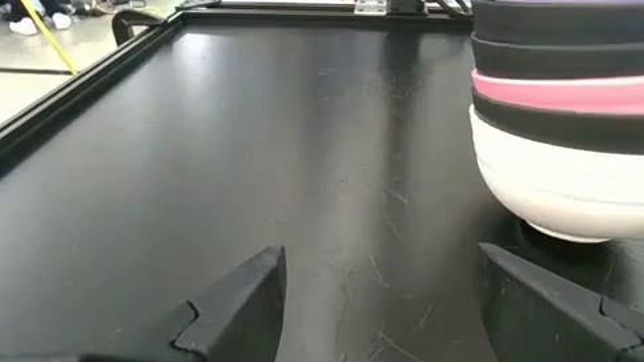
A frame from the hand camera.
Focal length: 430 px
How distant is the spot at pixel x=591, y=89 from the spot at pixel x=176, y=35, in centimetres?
62
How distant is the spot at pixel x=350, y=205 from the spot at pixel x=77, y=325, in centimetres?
19
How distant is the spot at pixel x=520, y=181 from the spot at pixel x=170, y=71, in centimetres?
46
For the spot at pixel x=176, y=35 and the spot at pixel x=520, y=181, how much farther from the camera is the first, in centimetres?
44
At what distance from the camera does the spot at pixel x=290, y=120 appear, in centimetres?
44
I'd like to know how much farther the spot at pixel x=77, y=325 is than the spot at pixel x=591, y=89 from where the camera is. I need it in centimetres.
6
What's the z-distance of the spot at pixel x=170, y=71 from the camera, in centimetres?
55
